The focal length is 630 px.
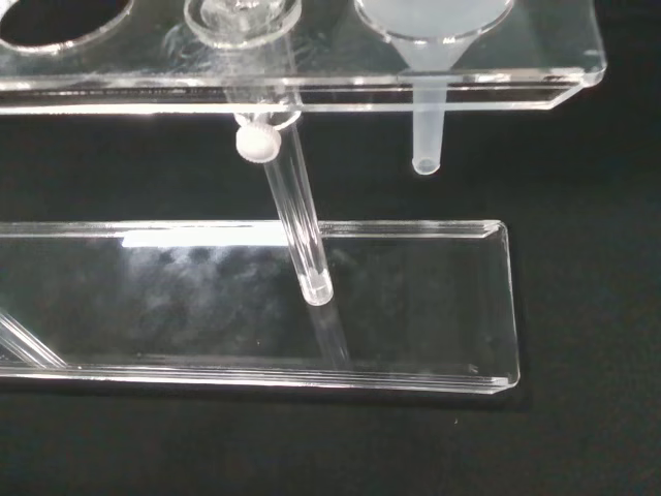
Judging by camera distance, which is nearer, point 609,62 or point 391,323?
point 391,323

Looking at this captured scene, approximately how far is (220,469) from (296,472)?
0.035 meters

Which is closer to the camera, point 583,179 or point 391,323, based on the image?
point 391,323

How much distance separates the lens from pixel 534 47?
16.3cm

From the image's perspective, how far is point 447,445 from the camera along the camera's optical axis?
0.283 metres

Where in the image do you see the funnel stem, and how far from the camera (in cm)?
[426,135], 22.0 cm

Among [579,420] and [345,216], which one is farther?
[345,216]

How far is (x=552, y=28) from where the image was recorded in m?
0.165

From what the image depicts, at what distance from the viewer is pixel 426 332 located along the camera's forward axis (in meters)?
0.313

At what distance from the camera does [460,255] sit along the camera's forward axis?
0.335 m

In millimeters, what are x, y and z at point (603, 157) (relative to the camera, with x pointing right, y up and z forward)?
(154, 52, 363)

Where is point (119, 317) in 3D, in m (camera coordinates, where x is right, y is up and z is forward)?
(-0.114, -0.037, 0.339)

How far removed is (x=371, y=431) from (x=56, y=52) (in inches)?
7.97

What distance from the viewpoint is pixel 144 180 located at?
39.5cm

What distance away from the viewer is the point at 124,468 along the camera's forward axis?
0.295 m

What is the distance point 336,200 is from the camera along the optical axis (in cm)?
36.8

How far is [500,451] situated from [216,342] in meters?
0.146

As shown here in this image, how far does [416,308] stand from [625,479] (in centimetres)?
11.7
